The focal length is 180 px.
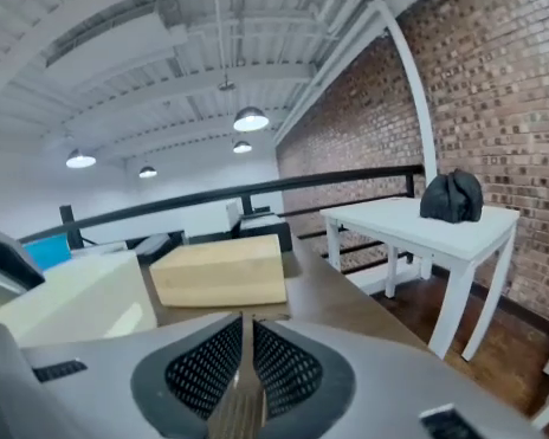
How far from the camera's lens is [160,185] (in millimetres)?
4774

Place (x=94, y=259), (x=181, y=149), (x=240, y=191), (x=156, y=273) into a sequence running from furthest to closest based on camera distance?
(x=181, y=149)
(x=240, y=191)
(x=156, y=273)
(x=94, y=259)

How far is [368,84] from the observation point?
1.697m

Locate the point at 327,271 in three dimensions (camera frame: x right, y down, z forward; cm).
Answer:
(10.9, 10.5, 35.5)

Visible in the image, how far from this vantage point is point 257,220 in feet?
2.004

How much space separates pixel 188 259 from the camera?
28.5 centimetres

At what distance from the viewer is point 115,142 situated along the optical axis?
339.5cm

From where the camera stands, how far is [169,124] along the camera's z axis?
3.677 m

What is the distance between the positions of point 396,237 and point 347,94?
240.6cm

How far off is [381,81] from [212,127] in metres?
3.780

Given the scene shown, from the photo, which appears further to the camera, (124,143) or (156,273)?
(124,143)

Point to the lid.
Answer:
(81,292)

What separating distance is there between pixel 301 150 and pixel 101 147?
5.258 metres

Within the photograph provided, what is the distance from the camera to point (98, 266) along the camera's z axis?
5.46 inches

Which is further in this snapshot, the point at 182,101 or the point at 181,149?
the point at 181,149

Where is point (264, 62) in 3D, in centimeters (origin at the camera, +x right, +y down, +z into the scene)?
(-7.9, -257.2, 239.7)

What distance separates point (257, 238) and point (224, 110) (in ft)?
14.744

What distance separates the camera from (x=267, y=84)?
307.8 centimetres
